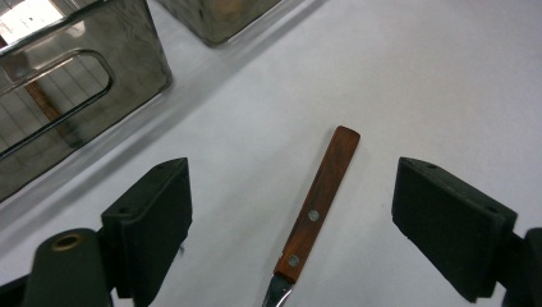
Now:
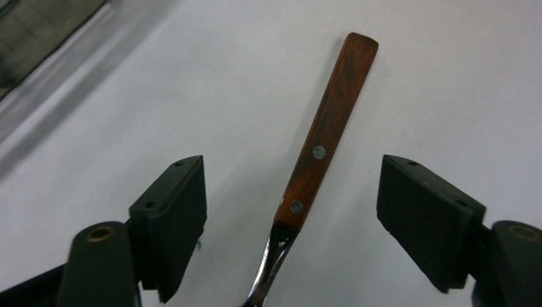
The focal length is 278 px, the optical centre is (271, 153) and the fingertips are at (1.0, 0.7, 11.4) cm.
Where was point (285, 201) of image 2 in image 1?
[284, 255]
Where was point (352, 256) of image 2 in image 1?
out of view
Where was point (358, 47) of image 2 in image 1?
[345, 137]
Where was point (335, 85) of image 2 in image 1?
[327, 163]
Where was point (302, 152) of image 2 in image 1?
[299, 215]
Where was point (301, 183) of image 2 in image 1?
[298, 240]
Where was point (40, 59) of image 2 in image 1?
[104, 128]
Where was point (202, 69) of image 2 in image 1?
[224, 144]
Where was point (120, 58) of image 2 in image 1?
[163, 131]
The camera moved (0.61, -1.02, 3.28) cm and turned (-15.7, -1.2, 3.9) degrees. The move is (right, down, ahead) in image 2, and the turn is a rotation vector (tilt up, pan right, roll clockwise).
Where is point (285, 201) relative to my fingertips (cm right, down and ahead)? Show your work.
Match in image 1: (284, 255)
Lens distortion: small
Without the rotation = (284, 255) rotated by (15.7, 1.2, -3.9) degrees = (293, 174)
Shift in y = 174 - 201 = -27 px
Pixels from centre = 174 - 153 = 21 px
Depth = (focal length * move down - pixels from centre * move ahead) / shift = (278 * (-1.02) - 21 * 3.28) / (-27) = (-283.56 - 68.88) / (-27) = -352.44 / (-27) = 13.1 cm
Right of the camera = (x - centre x) * depth / focal length = (285 - 271) * 13.1 / 278 = 0.7 cm
Down from the camera = (y - centre y) * depth / focal length = (201 - 153) * 13.1 / 278 = 2.3 cm
Offset = (right, down, depth) - fingertips = (0.7, 2.3, 13.1) - (1.0, 0.7, 11.4) = (-0.3, 1.6, 1.7) cm
Would closing now pinch that exact spot? no
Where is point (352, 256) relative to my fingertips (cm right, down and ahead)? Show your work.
Match in image 1: out of view, so can't triangulate
Depth by eye ≈ 13.4 cm
Right of the camera = (x - centre x) * depth / focal length = (352 - 271) * 13.4 / 278 = 3.9 cm
Down from the camera = (y - centre y) * depth / focal length = (256 - 153) * 13.4 / 278 = 5.0 cm
Offset = (right, down, depth) - fingertips = (3.9, 5.0, 13.4) - (1.0, 0.7, 11.4) = (2.9, 4.3, 2.0) cm
Would closing now pinch that exact spot? no
